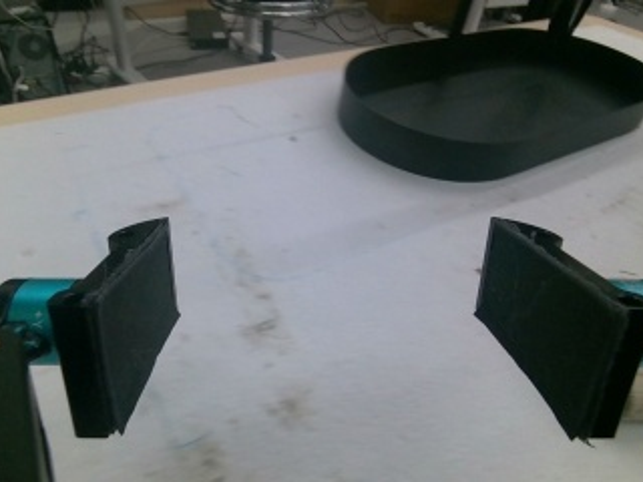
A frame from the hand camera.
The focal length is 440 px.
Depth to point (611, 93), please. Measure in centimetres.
about 41.9 centimetres
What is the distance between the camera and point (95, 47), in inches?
about 66.4 inches
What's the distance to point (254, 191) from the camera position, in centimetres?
about 26.4 centimetres
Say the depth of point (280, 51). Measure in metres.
about 2.078 metres
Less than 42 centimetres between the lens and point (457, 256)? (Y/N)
Y
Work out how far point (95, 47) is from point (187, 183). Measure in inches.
about 71.2 inches
